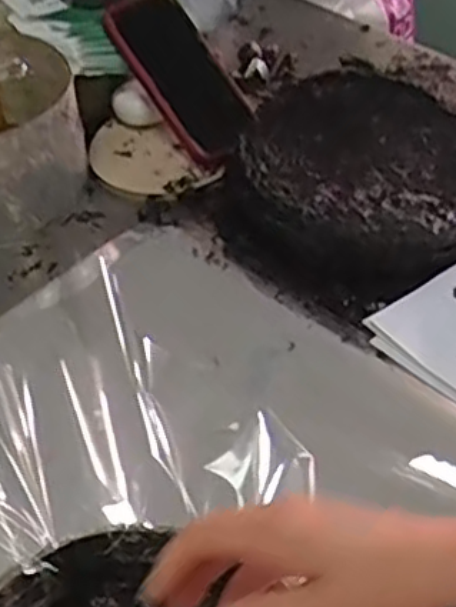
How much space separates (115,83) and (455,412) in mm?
472

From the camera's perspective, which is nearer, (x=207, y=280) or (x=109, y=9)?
(x=207, y=280)

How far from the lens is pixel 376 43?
3.064 ft

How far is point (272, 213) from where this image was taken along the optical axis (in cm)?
65.1

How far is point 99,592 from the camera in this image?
1.470 ft

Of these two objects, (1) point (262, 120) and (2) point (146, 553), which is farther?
(1) point (262, 120)

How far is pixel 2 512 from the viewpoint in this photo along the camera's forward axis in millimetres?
434

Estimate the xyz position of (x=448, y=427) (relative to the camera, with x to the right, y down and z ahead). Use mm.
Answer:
(144, 81, 530)

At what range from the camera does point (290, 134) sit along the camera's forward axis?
28.17 inches

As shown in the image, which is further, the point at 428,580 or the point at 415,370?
the point at 415,370

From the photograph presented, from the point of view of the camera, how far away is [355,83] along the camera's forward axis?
2.442ft

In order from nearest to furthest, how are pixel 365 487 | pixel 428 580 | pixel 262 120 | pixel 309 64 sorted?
pixel 428 580
pixel 365 487
pixel 262 120
pixel 309 64

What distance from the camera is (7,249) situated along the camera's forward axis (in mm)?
713

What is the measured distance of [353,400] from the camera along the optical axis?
0.552 metres

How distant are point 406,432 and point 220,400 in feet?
0.417

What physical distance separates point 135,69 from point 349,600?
587 millimetres

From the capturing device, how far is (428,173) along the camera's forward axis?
0.681 meters

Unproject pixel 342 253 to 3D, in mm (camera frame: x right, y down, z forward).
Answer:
(87, -37, 630)

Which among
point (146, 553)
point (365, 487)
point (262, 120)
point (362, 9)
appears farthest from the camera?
point (362, 9)

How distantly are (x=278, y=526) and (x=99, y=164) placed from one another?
522 millimetres

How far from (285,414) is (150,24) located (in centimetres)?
41.2

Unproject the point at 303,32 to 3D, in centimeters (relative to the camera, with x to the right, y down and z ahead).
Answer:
(8.7, -30.7, 97.5)

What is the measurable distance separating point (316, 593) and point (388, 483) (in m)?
0.213
